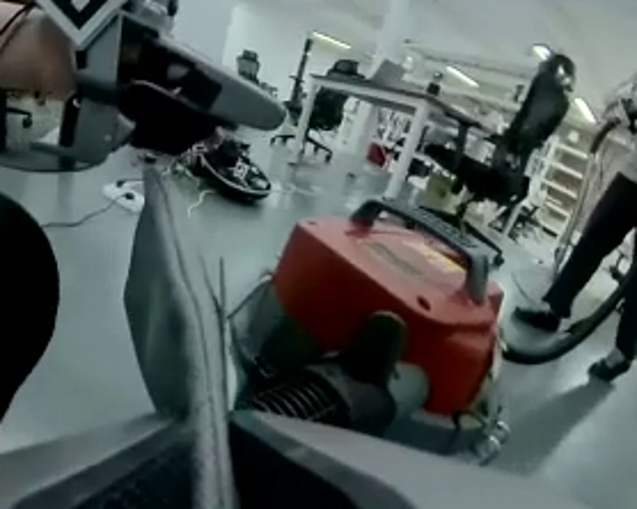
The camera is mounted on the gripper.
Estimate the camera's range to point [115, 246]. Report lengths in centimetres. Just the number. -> 92
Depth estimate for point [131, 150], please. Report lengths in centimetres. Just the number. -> 181
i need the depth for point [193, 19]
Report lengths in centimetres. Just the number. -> 351
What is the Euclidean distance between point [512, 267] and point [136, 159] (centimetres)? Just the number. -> 253
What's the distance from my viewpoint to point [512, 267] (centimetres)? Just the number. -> 239
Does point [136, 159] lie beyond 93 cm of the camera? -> Yes
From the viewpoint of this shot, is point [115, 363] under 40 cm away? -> No
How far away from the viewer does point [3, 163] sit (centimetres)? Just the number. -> 107
